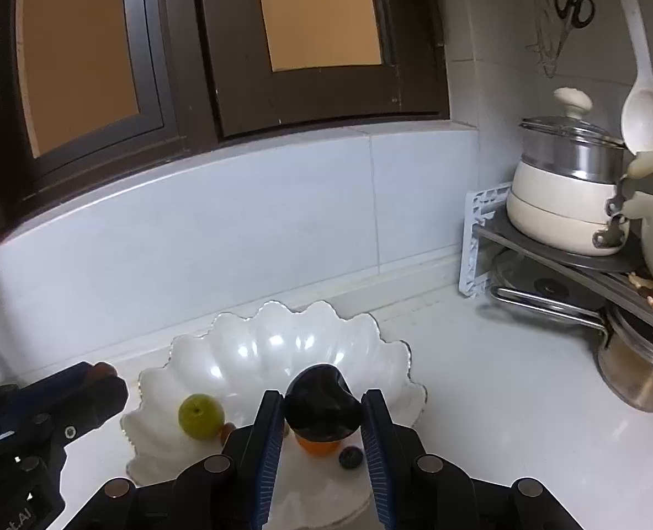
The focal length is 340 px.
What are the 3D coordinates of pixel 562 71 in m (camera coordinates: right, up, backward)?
(0.316, 0.277, -0.325)

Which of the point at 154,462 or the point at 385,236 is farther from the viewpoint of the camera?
the point at 385,236

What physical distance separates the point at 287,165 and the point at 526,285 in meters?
0.37

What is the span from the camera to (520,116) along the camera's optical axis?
0.46 meters

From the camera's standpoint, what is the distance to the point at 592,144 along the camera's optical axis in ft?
0.88

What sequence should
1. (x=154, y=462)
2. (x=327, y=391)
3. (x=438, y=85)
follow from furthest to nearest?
1. (x=438, y=85)
2. (x=154, y=462)
3. (x=327, y=391)

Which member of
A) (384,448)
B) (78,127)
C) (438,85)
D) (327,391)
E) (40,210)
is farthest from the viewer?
(438,85)

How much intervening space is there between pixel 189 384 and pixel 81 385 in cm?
24.6

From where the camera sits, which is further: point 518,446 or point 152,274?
point 152,274

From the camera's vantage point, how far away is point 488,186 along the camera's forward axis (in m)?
0.49

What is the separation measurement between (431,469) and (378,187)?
396mm

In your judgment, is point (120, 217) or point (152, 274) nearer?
point (120, 217)

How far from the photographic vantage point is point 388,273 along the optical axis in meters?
0.49

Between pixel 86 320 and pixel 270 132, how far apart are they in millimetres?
340

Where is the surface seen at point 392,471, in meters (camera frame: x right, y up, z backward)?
(0.017, -0.050, -0.072)

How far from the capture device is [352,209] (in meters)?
0.43

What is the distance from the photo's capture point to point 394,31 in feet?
1.35

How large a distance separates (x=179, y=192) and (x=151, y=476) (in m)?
0.29

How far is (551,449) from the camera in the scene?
243 millimetres

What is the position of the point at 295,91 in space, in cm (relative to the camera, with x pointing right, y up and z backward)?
(-3.9, 23.2, -40.9)

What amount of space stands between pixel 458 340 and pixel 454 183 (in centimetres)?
22.8

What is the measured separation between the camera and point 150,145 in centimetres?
42.9

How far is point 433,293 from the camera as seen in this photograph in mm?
512
